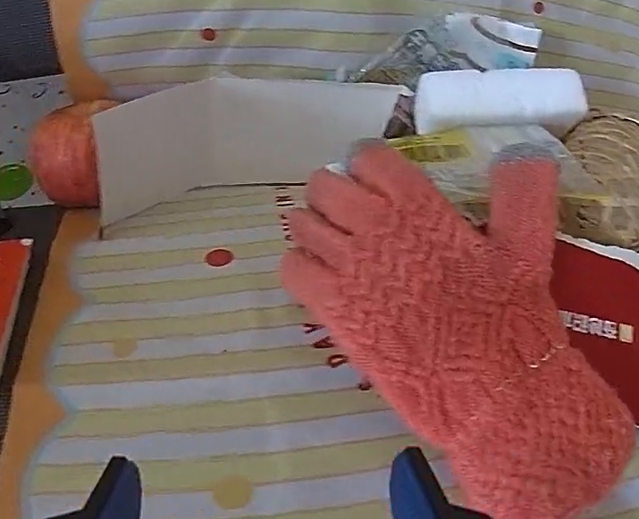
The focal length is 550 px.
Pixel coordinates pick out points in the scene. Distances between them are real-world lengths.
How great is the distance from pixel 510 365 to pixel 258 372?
10.6 cm

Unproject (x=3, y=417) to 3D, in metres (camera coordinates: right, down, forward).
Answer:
(-0.135, 0.065, 0.201)

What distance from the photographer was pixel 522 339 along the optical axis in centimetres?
19.6

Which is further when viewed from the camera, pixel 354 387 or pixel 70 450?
pixel 354 387

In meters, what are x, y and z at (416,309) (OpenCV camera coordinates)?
(0.036, 0.018, 0.199)

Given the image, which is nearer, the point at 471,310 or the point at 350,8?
the point at 471,310

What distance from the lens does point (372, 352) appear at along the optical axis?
0.198 m

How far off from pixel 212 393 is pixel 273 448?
1.48 inches

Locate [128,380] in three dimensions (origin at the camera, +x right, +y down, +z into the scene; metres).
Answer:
(-0.083, 0.051, 0.225)

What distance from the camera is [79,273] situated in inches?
10.95

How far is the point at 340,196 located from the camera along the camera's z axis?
22.6 centimetres

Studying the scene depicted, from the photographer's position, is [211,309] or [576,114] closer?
[211,309]

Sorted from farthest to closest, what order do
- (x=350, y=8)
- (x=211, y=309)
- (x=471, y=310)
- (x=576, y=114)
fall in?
(x=350, y=8) > (x=576, y=114) > (x=211, y=309) > (x=471, y=310)

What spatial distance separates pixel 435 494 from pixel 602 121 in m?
0.306

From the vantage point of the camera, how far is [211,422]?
0.695 feet

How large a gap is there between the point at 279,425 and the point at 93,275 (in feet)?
0.450

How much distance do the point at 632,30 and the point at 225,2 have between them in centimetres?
33.8

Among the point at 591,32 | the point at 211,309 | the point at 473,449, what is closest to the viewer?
the point at 473,449

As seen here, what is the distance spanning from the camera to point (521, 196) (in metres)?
0.206

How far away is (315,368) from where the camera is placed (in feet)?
0.773

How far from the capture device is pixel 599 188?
24.2 centimetres

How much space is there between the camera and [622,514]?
189 mm

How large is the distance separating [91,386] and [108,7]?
22.7 centimetres
